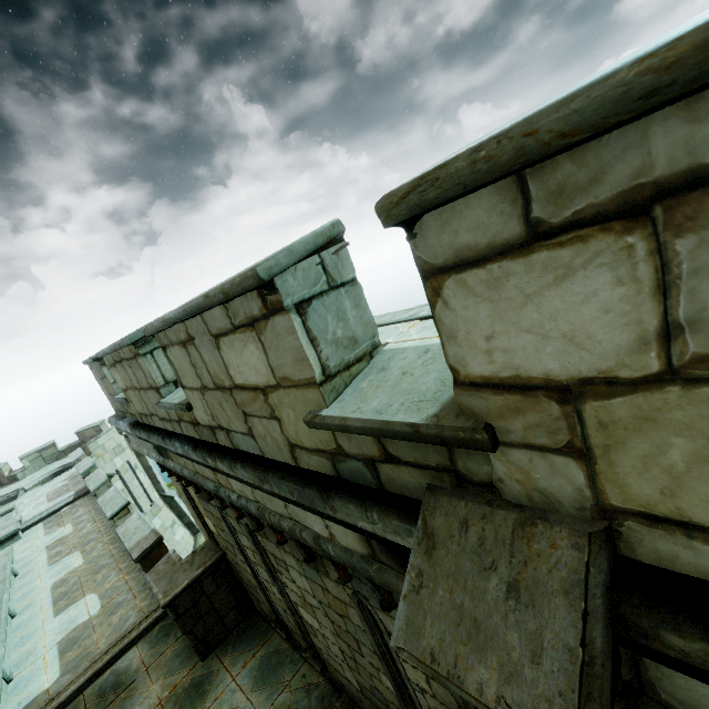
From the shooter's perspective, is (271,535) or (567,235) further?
(271,535)

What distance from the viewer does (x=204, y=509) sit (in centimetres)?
643

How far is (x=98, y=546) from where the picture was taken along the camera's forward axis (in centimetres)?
1285

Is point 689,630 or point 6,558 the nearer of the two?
point 689,630

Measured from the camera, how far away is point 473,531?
1.28m

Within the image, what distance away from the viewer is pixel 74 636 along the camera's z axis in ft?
29.3

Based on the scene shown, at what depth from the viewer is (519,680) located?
1.00m

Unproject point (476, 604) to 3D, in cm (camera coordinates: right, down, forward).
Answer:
(40, 82, 116)

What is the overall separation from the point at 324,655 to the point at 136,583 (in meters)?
7.84

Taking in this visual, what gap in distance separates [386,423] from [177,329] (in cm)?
202

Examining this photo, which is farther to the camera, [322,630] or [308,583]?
[322,630]

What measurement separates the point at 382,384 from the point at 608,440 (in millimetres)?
991

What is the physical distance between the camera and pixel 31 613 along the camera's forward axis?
34.3 feet

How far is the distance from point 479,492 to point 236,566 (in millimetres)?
6984

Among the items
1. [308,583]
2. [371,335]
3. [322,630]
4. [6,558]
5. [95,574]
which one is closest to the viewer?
[371,335]

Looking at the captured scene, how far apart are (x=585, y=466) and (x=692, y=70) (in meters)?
0.91

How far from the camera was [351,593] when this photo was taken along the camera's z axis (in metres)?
3.31

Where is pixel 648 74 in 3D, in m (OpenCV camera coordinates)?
(0.50, -0.48, 0.60)

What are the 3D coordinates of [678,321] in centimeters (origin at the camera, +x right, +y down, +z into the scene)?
(69, -7, 76)

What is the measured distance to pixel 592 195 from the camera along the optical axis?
751mm

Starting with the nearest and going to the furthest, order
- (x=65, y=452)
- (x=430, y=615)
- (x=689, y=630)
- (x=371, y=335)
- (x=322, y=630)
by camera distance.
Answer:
(x=689, y=630) → (x=430, y=615) → (x=371, y=335) → (x=322, y=630) → (x=65, y=452)

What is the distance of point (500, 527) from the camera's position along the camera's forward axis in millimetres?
1222

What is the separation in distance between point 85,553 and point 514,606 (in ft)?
54.7
